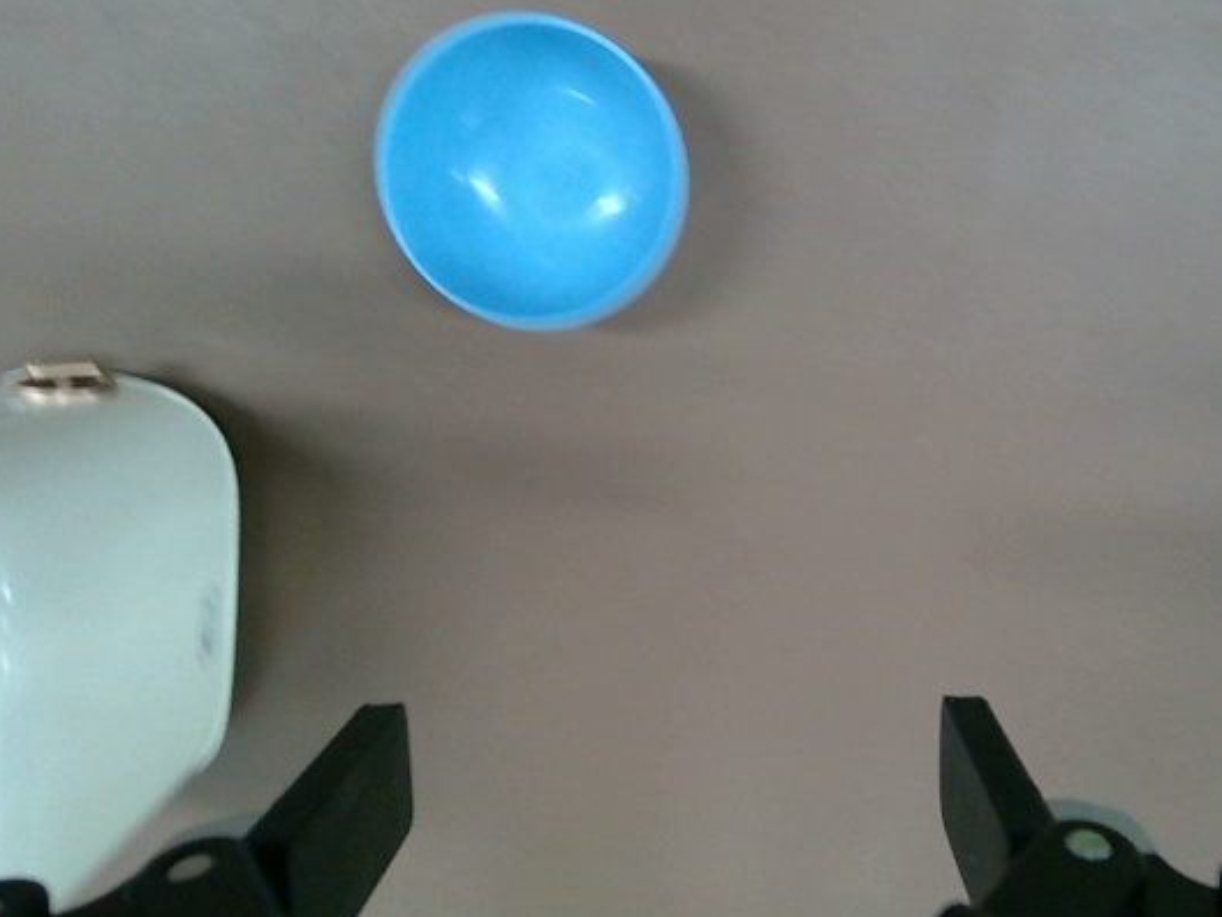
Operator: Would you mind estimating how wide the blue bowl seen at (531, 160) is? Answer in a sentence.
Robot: The real width of the blue bowl seen at (531, 160) is roughly 13.6 centimetres.
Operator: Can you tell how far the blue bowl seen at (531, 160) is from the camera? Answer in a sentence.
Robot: In camera coordinates, the blue bowl seen at (531, 160) has a depth of 43.7 centimetres.
